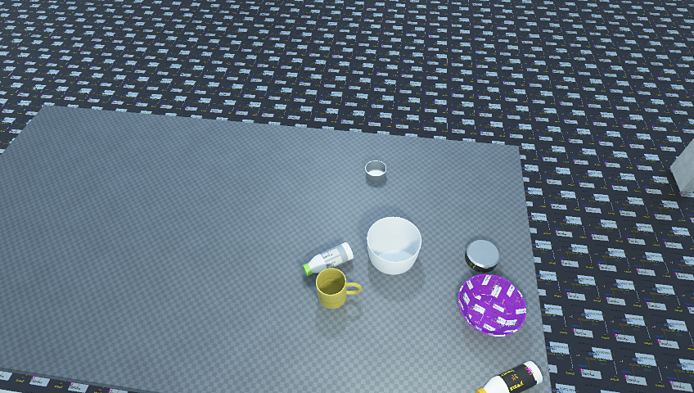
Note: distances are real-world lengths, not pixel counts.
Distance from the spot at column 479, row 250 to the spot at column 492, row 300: 0.128 metres
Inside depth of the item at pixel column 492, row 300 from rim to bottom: 0.049 metres
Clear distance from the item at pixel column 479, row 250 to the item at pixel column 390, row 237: 0.124 metres
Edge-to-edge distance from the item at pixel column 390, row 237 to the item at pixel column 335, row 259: 0.041 metres
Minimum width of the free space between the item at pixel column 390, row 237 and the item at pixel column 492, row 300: 0.131 metres
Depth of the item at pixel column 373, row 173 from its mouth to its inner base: 0.026 metres
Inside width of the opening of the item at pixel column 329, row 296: 0.068 metres
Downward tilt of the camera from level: 52°
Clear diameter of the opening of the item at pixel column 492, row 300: 0.151 metres
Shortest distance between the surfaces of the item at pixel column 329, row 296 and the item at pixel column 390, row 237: 0.078 metres
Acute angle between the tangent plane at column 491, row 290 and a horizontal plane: 56°
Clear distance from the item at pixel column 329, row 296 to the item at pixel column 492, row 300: 0.230 metres
